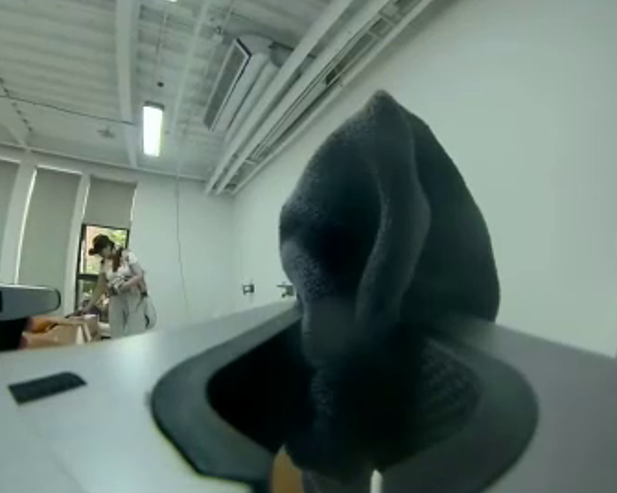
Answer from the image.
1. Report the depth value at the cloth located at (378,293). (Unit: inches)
3.3
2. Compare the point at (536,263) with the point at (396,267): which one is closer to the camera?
point at (396,267)
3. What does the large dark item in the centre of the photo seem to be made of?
It seems to be made of a soft, textured fabric.
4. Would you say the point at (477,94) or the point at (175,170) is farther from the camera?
point at (175,170)
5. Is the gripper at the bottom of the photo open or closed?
The gripper appears to be closed on the item it is holding, although its fingertips are largely hidden.
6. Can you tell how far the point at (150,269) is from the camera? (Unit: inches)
154.4
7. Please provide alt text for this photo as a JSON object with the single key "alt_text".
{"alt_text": "A wrist-level view of a dark, bunched fabric item rising in front of the camera, with a person in a dark cap standing near a window in a white-walled room."}
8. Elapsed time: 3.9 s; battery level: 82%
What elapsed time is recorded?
The recorded elapsed time is 3.9 s.
